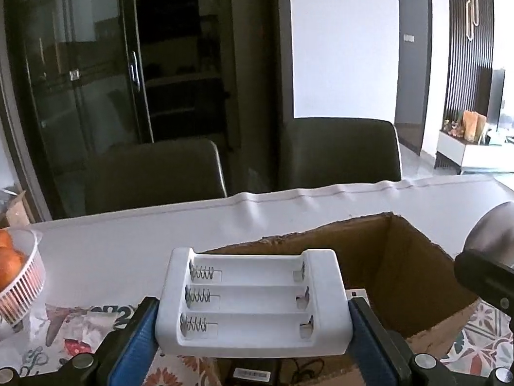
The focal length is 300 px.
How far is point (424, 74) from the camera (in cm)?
268.9
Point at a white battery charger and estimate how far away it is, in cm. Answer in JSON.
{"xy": [233, 307], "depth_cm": 11.6}
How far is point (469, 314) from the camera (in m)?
0.198
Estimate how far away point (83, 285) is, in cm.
45.0
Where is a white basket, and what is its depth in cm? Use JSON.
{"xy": [14, 301], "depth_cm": 35.4}
